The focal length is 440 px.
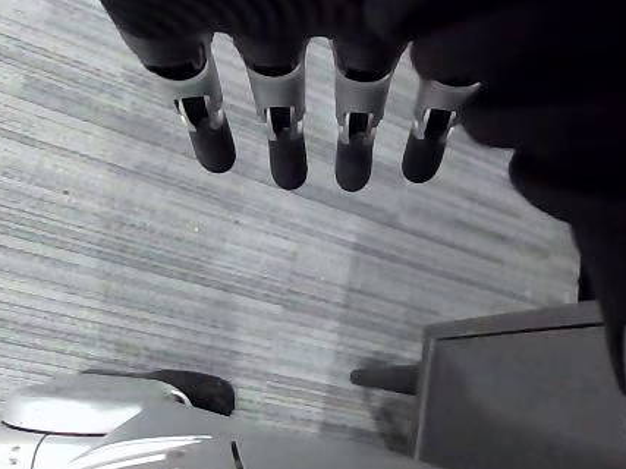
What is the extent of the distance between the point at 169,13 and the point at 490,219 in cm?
75.7

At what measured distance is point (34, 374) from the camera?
55.4cm

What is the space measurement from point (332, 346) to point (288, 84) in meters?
0.544

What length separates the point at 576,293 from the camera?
785mm

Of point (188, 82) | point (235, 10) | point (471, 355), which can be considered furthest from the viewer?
point (471, 355)

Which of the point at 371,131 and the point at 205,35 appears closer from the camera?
the point at 205,35

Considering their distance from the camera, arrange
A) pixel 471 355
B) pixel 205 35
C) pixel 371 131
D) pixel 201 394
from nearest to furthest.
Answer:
1. pixel 205 35
2. pixel 371 131
3. pixel 471 355
4. pixel 201 394

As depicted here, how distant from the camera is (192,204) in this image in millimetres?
631

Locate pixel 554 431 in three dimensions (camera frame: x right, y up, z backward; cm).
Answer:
(15.2, -12.4, -25.7)

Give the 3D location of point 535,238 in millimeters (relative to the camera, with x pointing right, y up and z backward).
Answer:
(416, -6, -778)

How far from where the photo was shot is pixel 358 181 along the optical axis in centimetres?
19.3

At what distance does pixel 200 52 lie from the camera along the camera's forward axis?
115 millimetres

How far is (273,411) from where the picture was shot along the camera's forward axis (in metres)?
0.609

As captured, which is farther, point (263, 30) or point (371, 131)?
point (371, 131)

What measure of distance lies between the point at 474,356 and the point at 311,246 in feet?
1.136

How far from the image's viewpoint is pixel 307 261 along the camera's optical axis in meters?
0.657

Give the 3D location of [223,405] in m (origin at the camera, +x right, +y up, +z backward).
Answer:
(-0.113, -0.219, -0.581)

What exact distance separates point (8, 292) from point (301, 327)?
0.348 metres

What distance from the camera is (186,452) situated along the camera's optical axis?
105 mm

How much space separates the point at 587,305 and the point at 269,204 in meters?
0.471

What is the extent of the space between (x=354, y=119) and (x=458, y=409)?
295 millimetres

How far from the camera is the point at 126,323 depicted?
587 mm

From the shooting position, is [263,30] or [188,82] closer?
[263,30]
